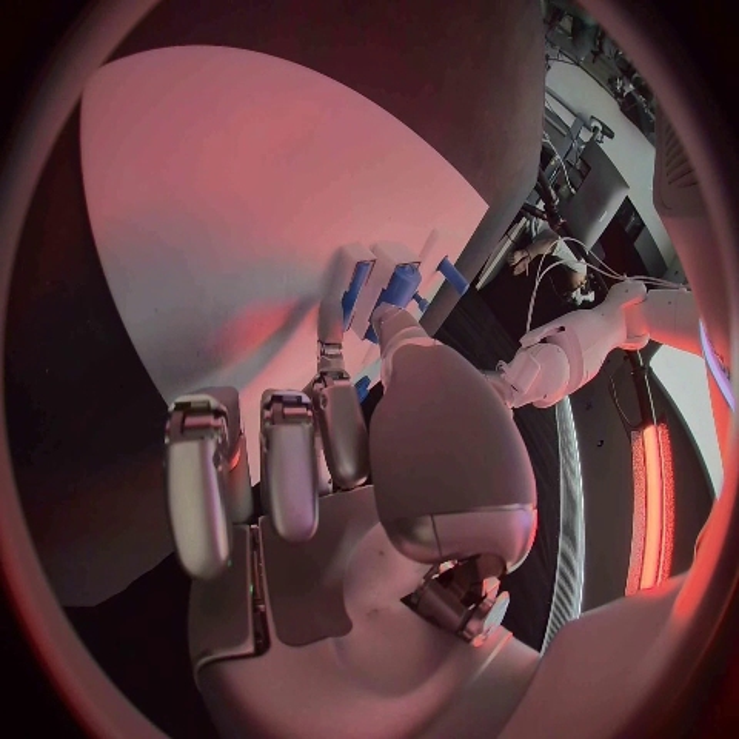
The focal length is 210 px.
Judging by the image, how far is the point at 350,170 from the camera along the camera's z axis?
8.1 cm

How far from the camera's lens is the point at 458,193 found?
0.163 meters

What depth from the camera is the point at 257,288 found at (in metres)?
0.090

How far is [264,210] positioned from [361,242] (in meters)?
0.070

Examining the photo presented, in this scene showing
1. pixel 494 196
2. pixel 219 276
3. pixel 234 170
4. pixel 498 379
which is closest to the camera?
pixel 234 170

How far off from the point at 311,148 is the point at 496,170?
267mm

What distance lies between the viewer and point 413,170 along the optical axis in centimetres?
10.8

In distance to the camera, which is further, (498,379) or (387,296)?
(498,379)

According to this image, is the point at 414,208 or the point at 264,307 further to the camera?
the point at 414,208

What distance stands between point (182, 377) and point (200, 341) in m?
0.021

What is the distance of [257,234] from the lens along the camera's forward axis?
0.237 feet

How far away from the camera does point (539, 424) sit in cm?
178.5

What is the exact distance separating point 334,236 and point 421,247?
0.113m

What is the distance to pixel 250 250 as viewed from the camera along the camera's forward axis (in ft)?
0.243

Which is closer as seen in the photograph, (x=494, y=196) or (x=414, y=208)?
(x=414, y=208)

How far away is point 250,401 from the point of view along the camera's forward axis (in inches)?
5.78

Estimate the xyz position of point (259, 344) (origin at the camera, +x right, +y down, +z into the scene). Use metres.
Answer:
(-0.063, -0.012, 0.116)

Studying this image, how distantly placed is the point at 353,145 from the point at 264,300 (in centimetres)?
7.5

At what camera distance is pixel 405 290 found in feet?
0.474

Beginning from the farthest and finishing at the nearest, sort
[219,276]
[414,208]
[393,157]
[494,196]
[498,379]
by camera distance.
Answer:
[498,379], [494,196], [414,208], [393,157], [219,276]

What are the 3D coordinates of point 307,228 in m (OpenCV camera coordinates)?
(-0.027, -0.054, 0.089)

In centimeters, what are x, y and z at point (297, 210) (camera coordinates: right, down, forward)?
(-2.9, -5.6, 7.8)

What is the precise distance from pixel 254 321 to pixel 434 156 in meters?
0.146
